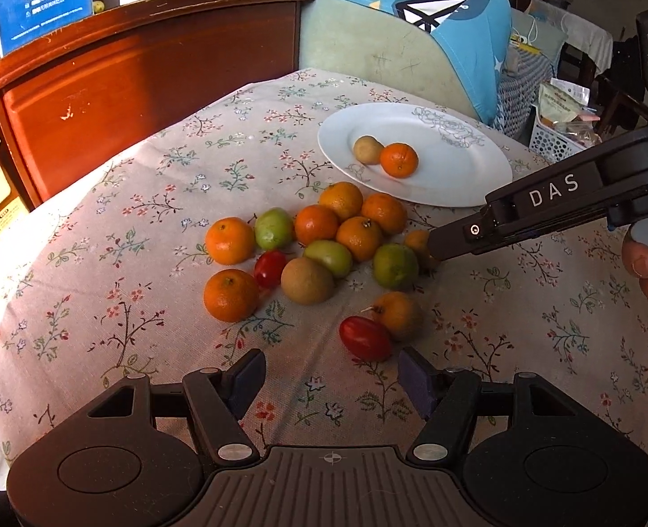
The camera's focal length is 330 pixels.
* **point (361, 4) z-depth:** 38 cm
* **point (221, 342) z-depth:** 18 cm
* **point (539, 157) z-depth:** 35 cm
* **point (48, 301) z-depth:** 18 cm
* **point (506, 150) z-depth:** 36 cm
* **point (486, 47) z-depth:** 33 cm
